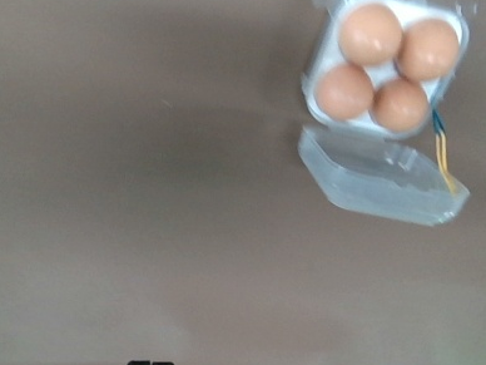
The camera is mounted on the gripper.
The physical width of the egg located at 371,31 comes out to 41 mm.
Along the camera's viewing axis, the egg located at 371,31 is 335 mm out.
